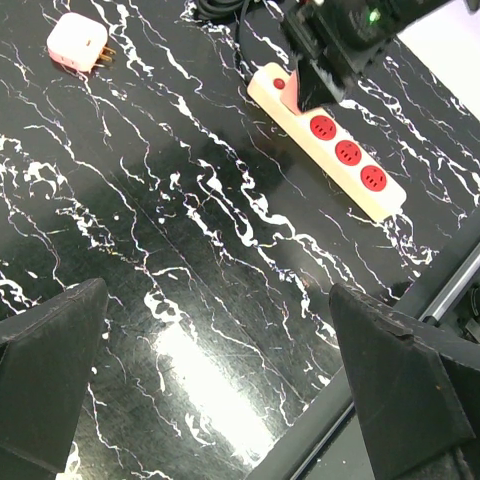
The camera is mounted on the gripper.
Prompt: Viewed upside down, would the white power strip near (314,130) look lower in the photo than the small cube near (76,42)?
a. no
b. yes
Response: a

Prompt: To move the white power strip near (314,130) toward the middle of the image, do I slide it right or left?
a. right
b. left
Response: b

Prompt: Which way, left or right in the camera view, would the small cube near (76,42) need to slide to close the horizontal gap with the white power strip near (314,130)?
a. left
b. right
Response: b

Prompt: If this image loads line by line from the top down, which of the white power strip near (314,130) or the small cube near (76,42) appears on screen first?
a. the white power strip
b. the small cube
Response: b

